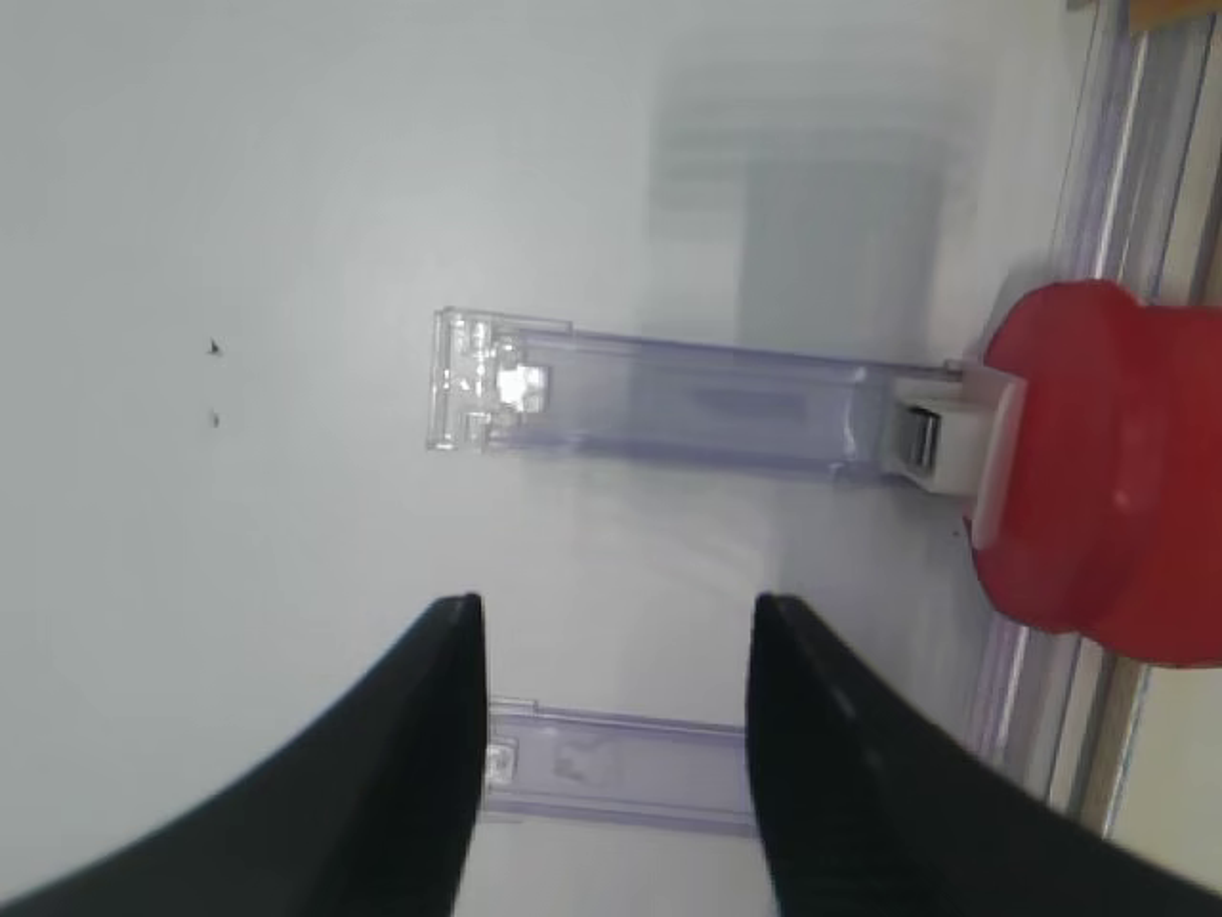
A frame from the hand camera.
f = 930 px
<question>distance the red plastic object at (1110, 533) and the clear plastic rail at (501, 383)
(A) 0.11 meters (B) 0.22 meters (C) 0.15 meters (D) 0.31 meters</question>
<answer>(C)</answer>
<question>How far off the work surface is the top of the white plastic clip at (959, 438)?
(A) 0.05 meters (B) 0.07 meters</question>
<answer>(A)</answer>
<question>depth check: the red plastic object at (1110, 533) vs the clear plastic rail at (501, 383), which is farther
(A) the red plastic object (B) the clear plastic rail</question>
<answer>(B)</answer>
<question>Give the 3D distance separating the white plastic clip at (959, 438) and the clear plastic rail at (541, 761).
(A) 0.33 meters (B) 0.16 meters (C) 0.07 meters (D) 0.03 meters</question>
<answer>(B)</answer>
